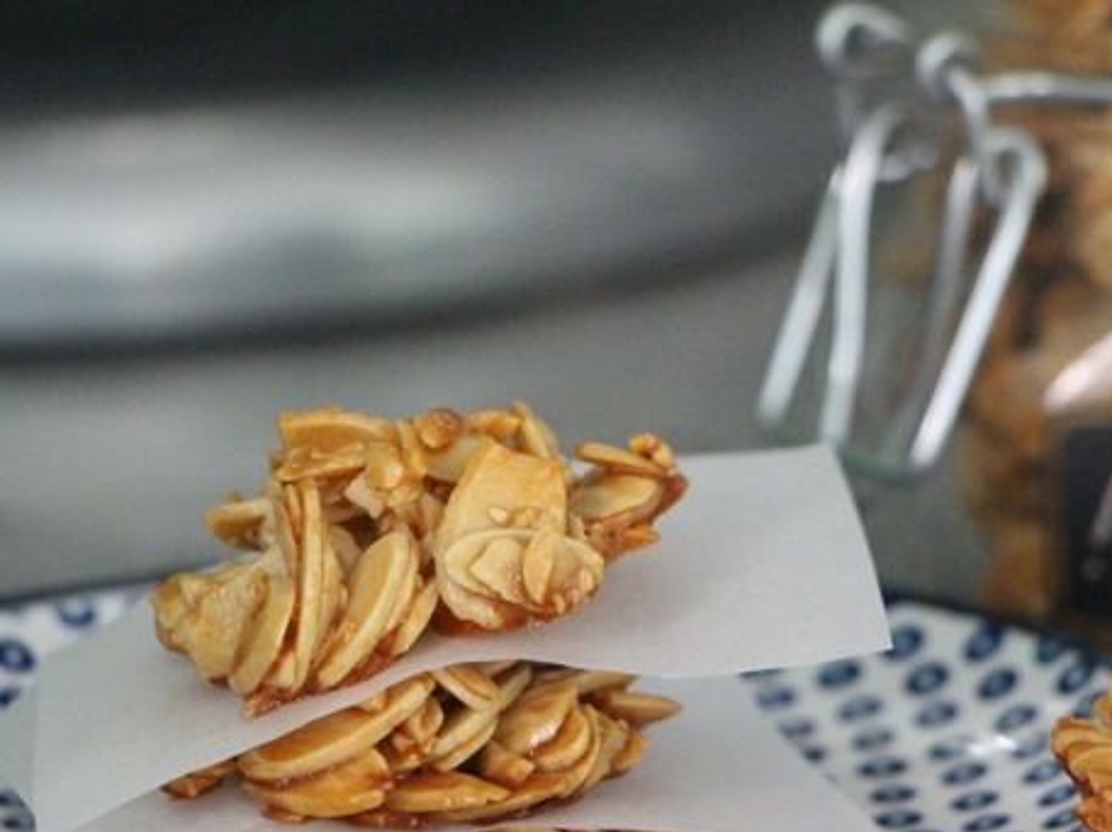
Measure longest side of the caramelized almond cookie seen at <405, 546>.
0.063 metres
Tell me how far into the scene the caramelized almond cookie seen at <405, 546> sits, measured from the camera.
0.429 metres
